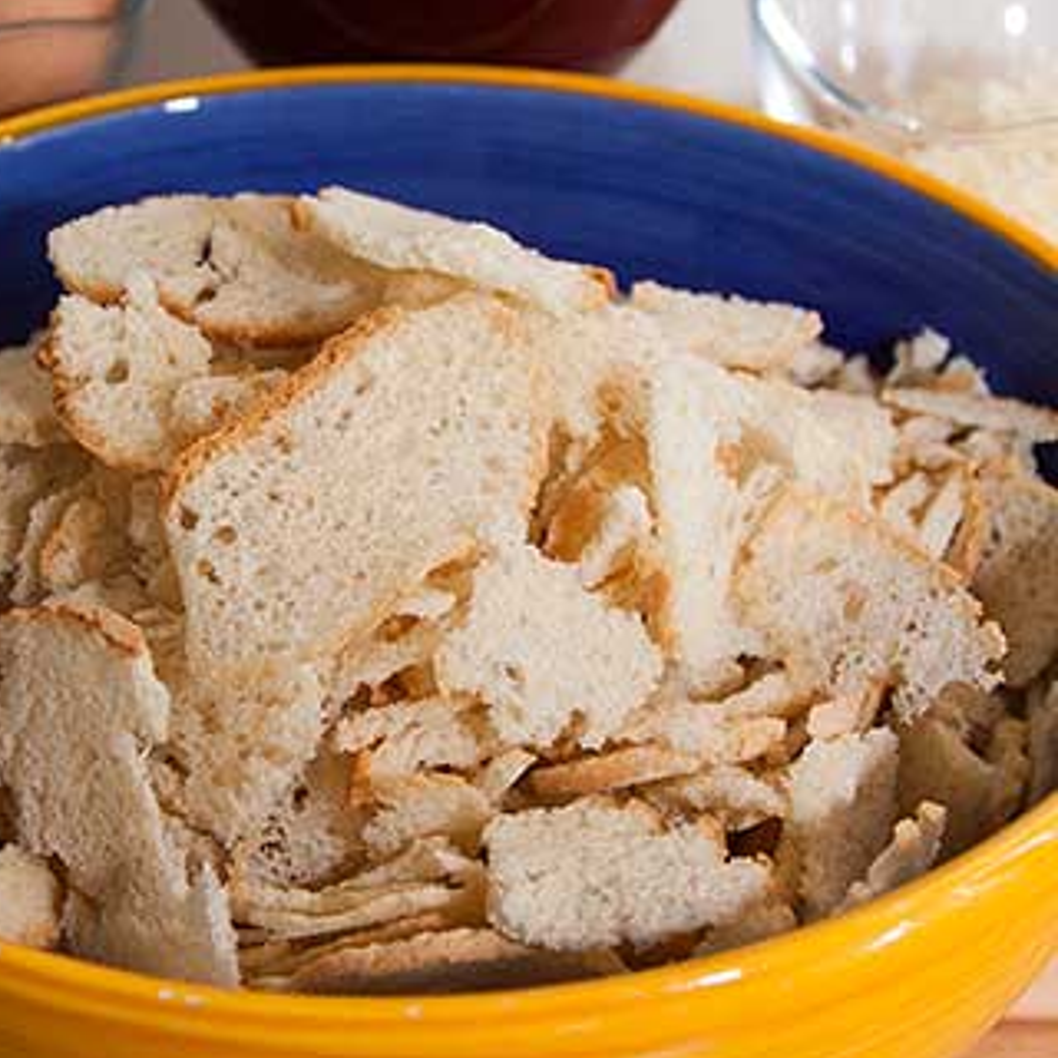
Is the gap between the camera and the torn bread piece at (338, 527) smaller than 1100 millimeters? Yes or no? Yes
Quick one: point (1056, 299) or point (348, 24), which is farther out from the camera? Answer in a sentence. In terms of distance to the camera, between point (348, 24) and point (1056, 299) the larger belongs to point (348, 24).
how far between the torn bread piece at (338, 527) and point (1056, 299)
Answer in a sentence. The Euclidean distance from the torn bread piece at (338, 527) to point (1056, 299) measures 144 millimeters.
